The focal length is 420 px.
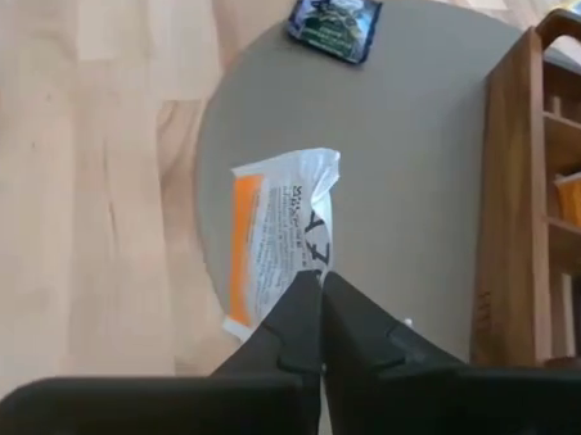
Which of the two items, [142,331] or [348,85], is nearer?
[142,331]

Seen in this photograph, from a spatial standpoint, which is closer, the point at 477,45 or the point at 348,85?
the point at 348,85

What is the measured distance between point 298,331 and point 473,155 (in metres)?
0.265

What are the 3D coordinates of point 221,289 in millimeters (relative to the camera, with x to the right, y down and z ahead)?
(-36, 37, 215)

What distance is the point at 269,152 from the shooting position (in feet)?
0.851

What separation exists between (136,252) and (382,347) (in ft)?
0.574

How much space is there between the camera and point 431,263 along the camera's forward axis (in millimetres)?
248

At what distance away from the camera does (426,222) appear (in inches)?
10.28

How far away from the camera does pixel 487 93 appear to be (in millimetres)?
326

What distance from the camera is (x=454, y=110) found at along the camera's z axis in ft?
1.024

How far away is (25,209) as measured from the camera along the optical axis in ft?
0.693

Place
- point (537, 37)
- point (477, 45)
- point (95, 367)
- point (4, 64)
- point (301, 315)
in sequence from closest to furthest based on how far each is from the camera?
point (301, 315) < point (95, 367) < point (4, 64) < point (537, 37) < point (477, 45)

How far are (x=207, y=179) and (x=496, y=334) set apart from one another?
0.575 ft

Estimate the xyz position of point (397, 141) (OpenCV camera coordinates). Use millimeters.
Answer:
(73, -52, 286)

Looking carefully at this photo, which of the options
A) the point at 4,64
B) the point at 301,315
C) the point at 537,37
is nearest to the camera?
the point at 301,315

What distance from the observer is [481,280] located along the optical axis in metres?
0.243

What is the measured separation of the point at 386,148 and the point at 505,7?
8.95 inches

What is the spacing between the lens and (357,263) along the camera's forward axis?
23.8cm

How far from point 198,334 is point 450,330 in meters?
0.136

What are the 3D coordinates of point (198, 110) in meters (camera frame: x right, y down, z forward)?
(-0.058, -0.067, 0.261)

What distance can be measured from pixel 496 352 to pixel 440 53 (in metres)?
0.238

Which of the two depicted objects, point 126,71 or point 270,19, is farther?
point 270,19

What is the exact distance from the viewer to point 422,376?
0.167 feet
